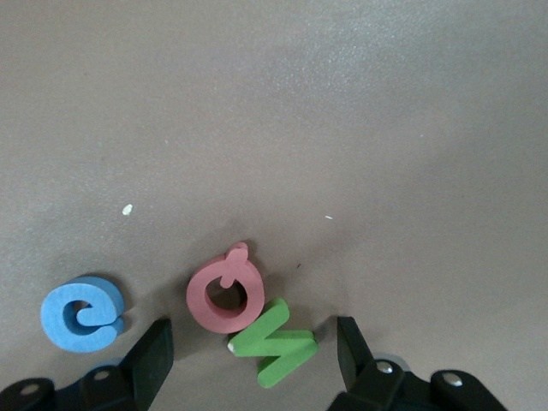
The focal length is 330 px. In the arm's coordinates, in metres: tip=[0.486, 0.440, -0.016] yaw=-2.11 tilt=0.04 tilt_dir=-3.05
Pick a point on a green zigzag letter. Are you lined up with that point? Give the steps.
Green zigzag letter: pixel (286, 348)
Going straight down, the gripper lands at: (254, 327)
Error right in the picture ≈ 0.015 m
Error up in the picture ≈ -0.002 m
Picture right, in the arm's axes = (cos(yaw), sin(yaw)) = (cos(-2.11), sin(-2.11)) = (-0.513, -0.858)
Picture up, in the arm's axes = (-sin(yaw), cos(yaw)) = (0.858, -0.513)
Move = error right * picture right + error up * picture up = 0.015 * (-0.513, -0.858) + (-0.002) * (0.858, -0.513) = (-0.009, -0.012) m
Goal = tip + move = (0.486, 0.440) + (-0.009, -0.012) = (0.477, 0.428) m
Distance to move = sqrt((-0.009)^2 + (-0.012)^2) = 0.015 m
Lined up (within 0.02 m)? 0.015 < 0.02, so yes
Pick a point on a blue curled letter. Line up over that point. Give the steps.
Blue curled letter: pixel (88, 330)
Going straight down, the gripper lands at: (254, 327)
Error right in the picture ≈ -0.070 m
Error up in the picture ≈ 0.010 m
Picture right, in the arm's axes = (cos(yaw), sin(yaw)) = (cos(-2.11), sin(-2.11)) = (-0.513, -0.858)
Picture up, in the arm's axes = (-sin(yaw), cos(yaw)) = (0.858, -0.513)
Move = error right * picture right + error up * picture up = -0.070 * (-0.513, -0.858) + 0.010 * (0.858, -0.513) = (0.044, 0.055) m
Goal = tip + move = (0.486, 0.440) + (0.044, 0.055) = (0.530, 0.495) m
Distance to move = sqrt(0.044^2 + 0.055^2) = 0.070 m
Already lined up (within 0.02 m)? 0.070 >= 0.02, so no
